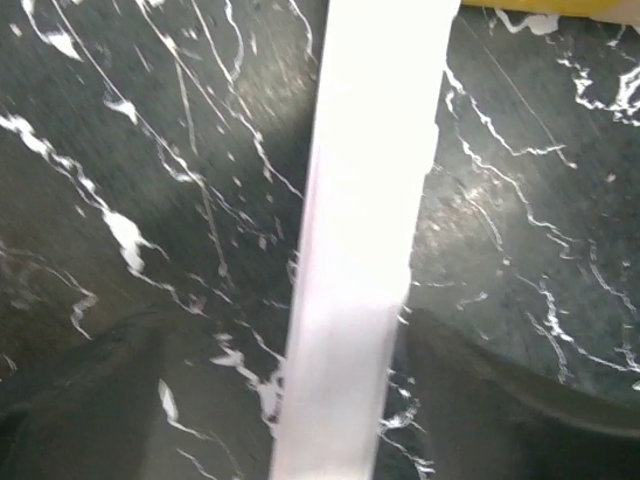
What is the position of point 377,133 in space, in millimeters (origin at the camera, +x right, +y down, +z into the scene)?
(15, -27, 132)

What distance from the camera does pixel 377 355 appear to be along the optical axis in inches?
5.66

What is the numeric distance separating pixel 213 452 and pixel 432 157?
6.63 inches

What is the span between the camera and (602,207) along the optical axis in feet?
0.721

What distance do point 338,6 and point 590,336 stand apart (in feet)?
0.616

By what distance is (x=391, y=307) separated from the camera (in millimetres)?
141

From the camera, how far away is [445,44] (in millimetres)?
129

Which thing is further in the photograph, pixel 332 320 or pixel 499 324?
pixel 499 324

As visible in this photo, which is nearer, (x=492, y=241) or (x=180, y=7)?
(x=180, y=7)

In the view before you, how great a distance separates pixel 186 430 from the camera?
23.2cm

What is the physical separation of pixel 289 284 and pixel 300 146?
0.193ft

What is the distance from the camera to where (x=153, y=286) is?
0.712 feet

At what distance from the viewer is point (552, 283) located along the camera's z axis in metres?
0.226

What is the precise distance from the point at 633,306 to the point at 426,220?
0.338ft

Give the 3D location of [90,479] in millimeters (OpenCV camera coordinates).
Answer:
(-43, 45, 91)

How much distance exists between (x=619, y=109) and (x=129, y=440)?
21.7cm

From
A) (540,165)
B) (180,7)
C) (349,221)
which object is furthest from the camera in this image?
(540,165)

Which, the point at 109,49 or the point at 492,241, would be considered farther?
the point at 492,241

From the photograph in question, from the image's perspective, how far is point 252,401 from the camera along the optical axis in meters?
0.231

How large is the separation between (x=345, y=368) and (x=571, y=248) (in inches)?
5.23

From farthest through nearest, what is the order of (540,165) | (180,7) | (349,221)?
(540,165)
(180,7)
(349,221)

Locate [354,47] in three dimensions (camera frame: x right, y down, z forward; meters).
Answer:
(0.008, -0.048, 0.129)

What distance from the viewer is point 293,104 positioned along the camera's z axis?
204 mm
